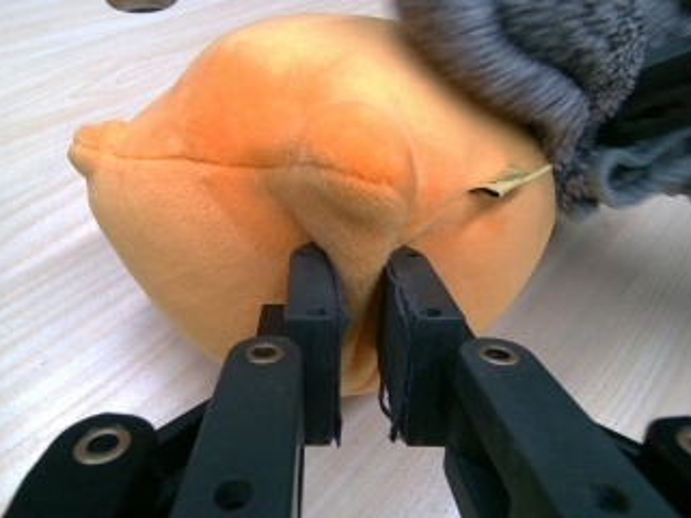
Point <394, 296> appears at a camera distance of 9 cm.
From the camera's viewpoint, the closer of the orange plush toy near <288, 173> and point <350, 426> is the orange plush toy near <288, 173>.
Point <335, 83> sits 11 cm from the camera.
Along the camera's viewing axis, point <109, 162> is 10 cm out.
